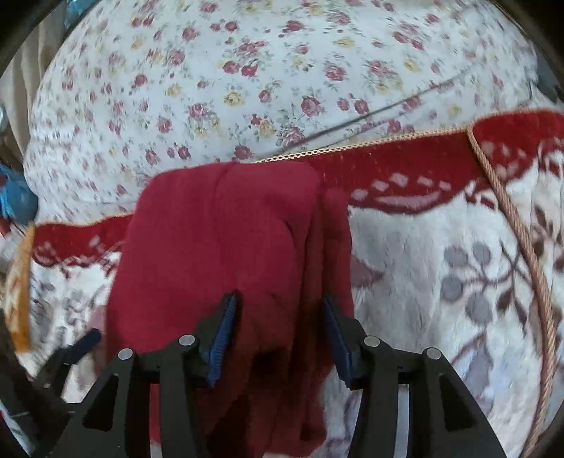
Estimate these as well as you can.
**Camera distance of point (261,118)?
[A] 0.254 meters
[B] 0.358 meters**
A

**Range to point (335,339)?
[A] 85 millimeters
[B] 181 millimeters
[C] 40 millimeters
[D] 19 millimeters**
A

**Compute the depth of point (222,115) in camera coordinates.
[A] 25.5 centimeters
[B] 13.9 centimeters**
A

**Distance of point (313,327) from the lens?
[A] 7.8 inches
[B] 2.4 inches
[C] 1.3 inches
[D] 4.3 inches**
D

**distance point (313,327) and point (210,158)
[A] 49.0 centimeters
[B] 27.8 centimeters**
B

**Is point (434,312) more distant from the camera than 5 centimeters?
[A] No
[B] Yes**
B

